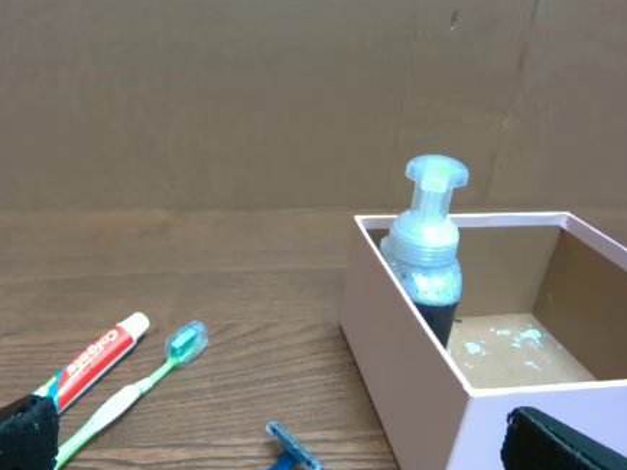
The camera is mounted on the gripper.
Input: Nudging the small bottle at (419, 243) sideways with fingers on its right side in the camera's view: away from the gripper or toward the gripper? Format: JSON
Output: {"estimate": "toward the gripper"}
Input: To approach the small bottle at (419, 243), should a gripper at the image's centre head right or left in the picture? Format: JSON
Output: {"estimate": "right"}
